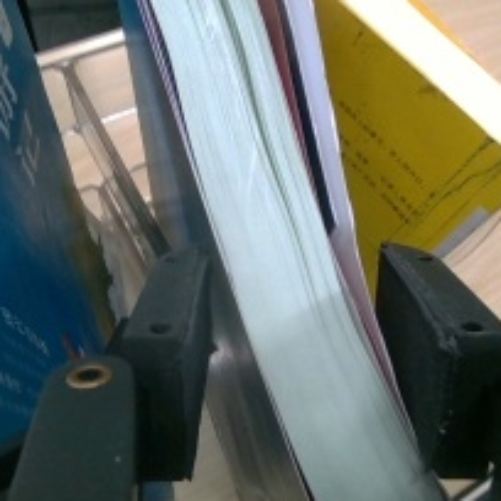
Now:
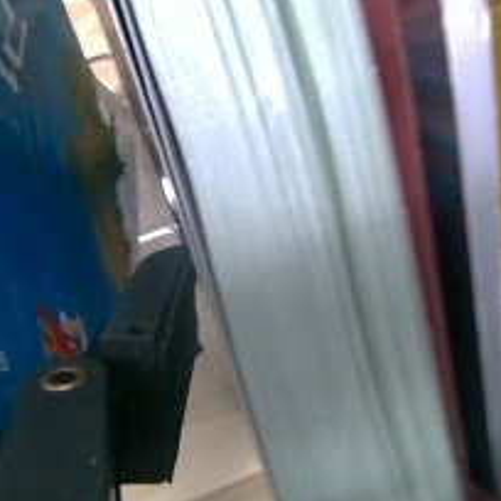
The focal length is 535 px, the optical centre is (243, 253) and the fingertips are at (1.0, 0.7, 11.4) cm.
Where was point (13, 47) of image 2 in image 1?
[31, 152]
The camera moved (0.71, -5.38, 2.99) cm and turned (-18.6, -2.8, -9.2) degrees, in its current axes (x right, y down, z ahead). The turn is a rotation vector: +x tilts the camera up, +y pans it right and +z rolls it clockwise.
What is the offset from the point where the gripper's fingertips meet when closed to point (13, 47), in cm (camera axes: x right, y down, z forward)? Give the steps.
Same point in image 1: (31, 152)
Lens distortion: small
Without the rotation = (31, 152) rotated by (18.6, 2.8, 9.2) degrees = (70, -79)
Parallax in y = -79 - 47 = -126 px
Pixels from centre = -79 - 253 = -332 px
Depth = (focal length * move down - pixels from centre * move ahead) / parallax = (535 * (-5.38) - (-332) * 2.99) / (-126) = (-2878.3 - (-992.68)) / (-126) = -1885.62 / (-126) = 15.0 cm
Right of the camera = (x - centre x) * depth / focal length = (13 - 243) * 15.0 / 535 = -6.4 cm
Down from the camera = (y - centre y) * depth / focal length = (47 - 253) * 15.0 / 535 = -5.8 cm
From the fingertips = (right, down, depth) - fingertips = (-6.4, -5.8, 15.0) - (1.0, 0.7, 11.4) = (-7.4, -6.5, 3.6) cm
Between the fingers? no
